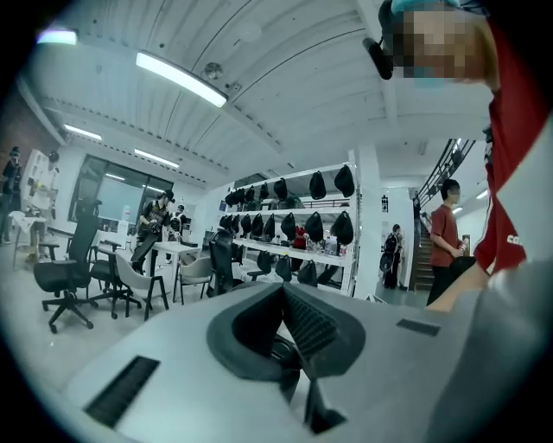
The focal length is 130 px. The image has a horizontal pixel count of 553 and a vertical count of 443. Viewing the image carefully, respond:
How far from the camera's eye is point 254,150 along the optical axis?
2577mm

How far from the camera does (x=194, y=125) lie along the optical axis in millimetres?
1847

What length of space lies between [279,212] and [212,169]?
291.0 centimetres

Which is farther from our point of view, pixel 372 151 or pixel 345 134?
pixel 345 134

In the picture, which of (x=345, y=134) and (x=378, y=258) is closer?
(x=378, y=258)

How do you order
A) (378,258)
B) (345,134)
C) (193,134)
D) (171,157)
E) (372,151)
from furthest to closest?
(171,157) > (193,134) > (345,134) > (372,151) > (378,258)

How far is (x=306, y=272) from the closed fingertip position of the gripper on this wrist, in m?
1.01

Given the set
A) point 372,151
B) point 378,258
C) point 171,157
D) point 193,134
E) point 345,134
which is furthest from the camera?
point 171,157

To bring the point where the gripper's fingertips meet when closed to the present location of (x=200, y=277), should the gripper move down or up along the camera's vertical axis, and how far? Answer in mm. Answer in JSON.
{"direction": "down", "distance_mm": 652}

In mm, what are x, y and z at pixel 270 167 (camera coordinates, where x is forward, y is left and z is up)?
(2830, 195, 1190)

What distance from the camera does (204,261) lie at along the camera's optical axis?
139.1 centimetres

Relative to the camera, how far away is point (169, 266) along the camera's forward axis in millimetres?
2534

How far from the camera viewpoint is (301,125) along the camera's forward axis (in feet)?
5.95

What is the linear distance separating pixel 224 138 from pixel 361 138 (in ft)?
8.00

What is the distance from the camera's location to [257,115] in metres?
1.69

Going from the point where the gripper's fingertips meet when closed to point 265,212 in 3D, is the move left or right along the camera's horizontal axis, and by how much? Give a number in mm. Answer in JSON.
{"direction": "left", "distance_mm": 171}

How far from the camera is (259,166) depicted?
2.95 meters

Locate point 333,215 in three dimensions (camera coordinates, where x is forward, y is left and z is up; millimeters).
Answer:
(1152, -503, 37)

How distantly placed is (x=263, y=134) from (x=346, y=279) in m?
2.35

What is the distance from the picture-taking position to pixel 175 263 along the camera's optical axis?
1.43m

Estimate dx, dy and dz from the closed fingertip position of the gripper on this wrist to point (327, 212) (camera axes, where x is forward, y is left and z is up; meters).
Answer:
(0.982, -0.412, 0.118)

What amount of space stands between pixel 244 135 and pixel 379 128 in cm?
223.4

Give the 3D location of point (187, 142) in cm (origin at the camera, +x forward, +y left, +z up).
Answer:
(232.5, 206.0, 174.8)

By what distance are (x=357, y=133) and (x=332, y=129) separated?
15.82 inches

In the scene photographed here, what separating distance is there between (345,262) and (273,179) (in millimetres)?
1217

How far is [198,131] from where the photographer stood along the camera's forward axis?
2.01 m

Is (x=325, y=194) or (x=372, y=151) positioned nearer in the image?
(x=325, y=194)
